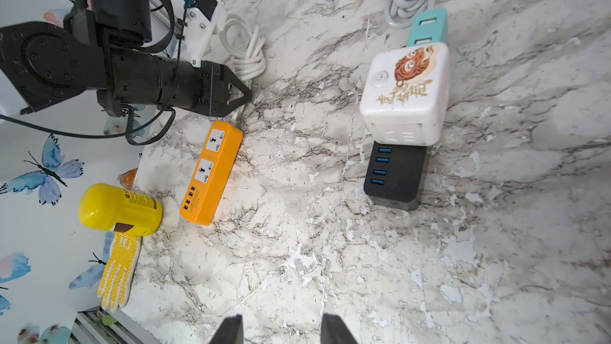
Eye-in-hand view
Input: Which way should I slide the crop box to centre the teal plug at (429, 26), left or right?
Output: right
Input: Facing the camera, which way do I nudge the orange cube adapter at (211, 175) so it gets nearer the teal plug at (429, 26), my right or left?
Output: left
Input: In a depth image where larger numbers mean farther from the camera, which would have the smaller value, the orange cube adapter at (211, 175) or the teal plug at (429, 26)?
Output: the teal plug
Input: Would someone who claims the orange cube adapter at (211, 175) lies left of the image centre be mistaken?
Output: no
Input: If the teal plug at (429, 26) is ranked as less distant from the camera than the orange cube adapter at (211, 175), is that ranking correct or wrong?
Output: correct
